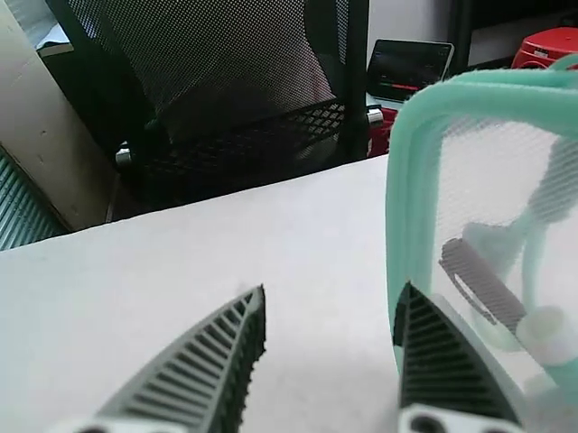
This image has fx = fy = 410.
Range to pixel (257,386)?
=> 0.272 m.
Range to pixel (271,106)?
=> 0.727 m.
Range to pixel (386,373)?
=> 0.267 m.
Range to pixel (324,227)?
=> 0.387 m.
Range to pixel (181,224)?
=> 0.419 m.
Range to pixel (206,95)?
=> 0.701 m.
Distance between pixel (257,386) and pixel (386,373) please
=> 0.085 m.
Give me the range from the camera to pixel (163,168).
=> 0.748 m.
